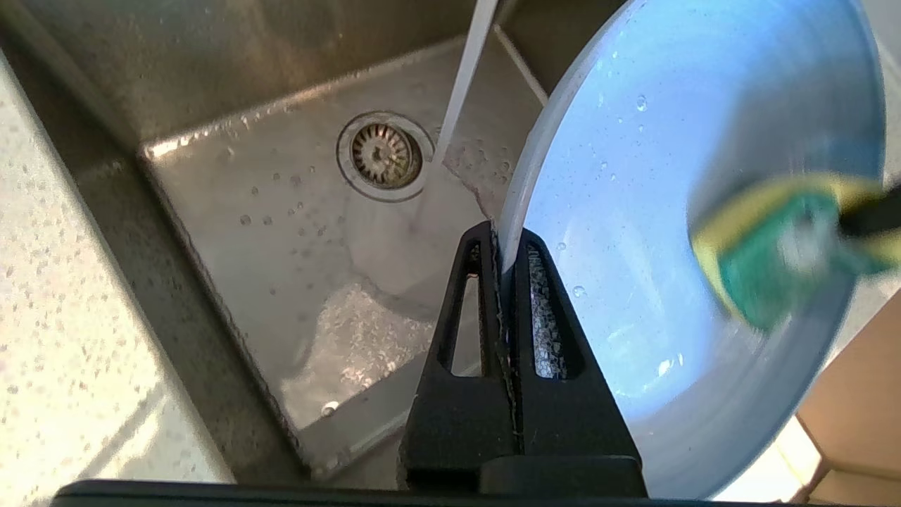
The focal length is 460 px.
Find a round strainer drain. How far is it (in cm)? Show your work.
Pixel: (386, 146)
Endpoints: (338, 142), (421, 167)
Apparent size = sqrt((421 - 338)^2 + (167 - 142)^2) = 87 px
Real size ≈ 10.2 cm
Depth = focal length * real size / apparent size = 460 * 10.2 / 87 = 53.9 cm
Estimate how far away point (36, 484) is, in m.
0.21
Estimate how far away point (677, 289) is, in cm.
18.6
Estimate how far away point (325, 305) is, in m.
0.48
